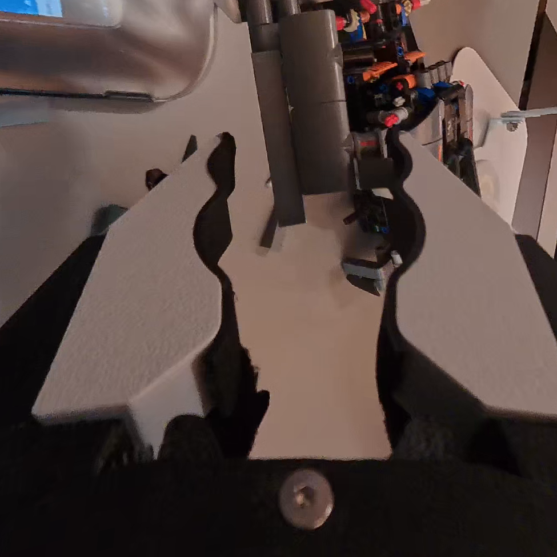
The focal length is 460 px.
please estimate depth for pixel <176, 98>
7.5 inches
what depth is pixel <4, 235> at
7.0 inches
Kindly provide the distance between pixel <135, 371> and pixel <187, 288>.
0.7 inches
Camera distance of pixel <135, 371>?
2.8 inches
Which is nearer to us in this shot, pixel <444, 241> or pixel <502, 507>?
Pixel <502, 507>
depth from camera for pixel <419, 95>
9.5 inches
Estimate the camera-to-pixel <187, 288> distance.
3.3 inches
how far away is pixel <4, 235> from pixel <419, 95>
8.3 inches
